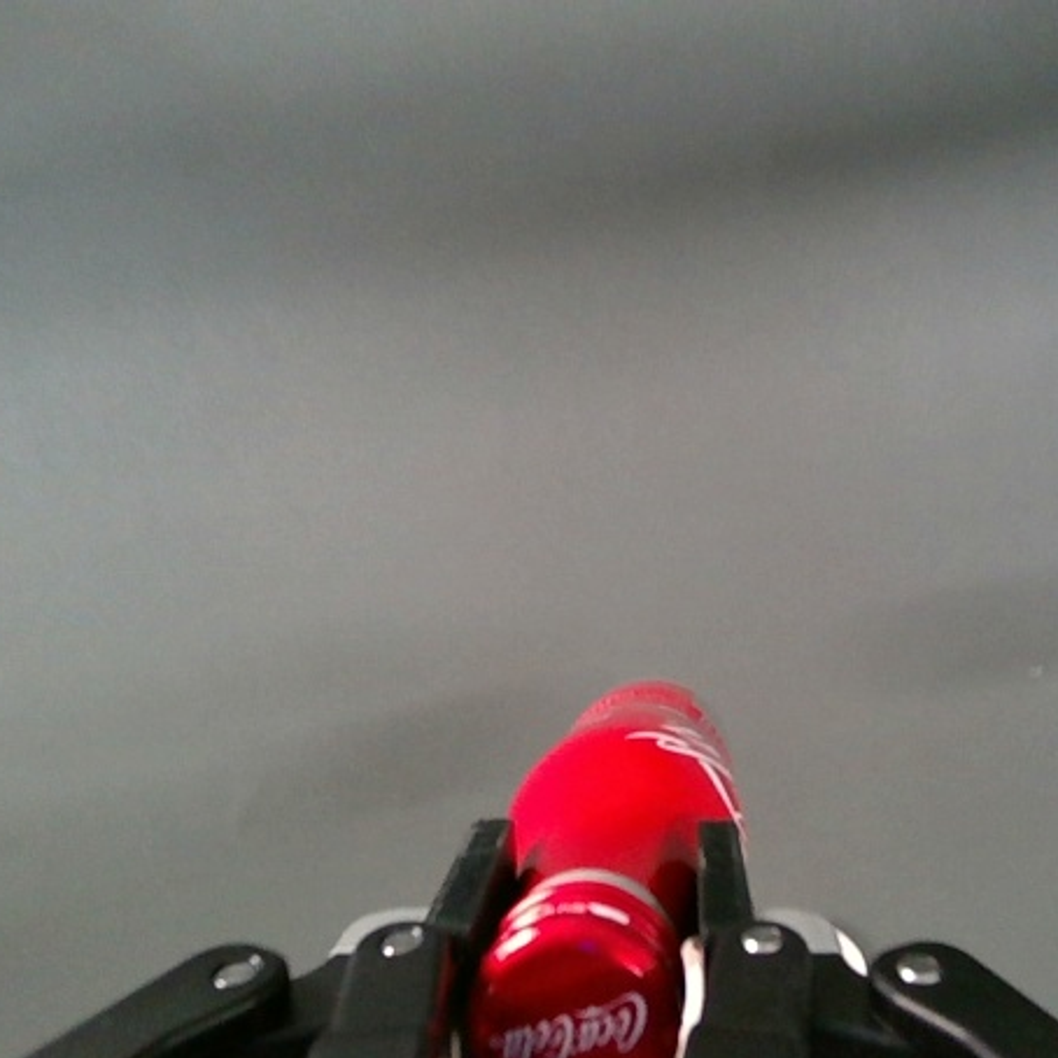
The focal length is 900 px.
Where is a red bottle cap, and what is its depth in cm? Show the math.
Location: (579, 996)
Opposite edges: (474, 993), (681, 993)
Apparent size = 681 − 474 = 207 px
Actual size ≈ 2.7 cm
Distance = focal length × actual size / apparent size = 900 × 2.7 / 207 = 11.7 cm
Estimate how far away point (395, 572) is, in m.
0.52
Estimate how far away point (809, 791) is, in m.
0.54
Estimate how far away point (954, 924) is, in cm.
56.2
